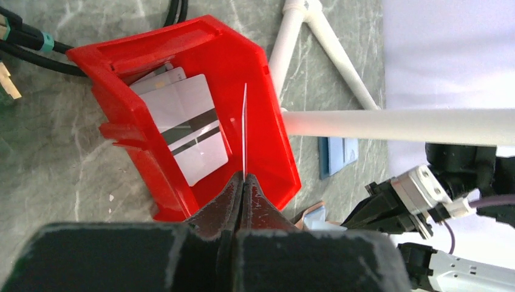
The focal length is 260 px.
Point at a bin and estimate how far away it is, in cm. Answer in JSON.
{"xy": [270, 130], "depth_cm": 24.0}
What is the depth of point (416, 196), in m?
0.289
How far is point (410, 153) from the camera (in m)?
0.761
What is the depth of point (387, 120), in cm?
20.8
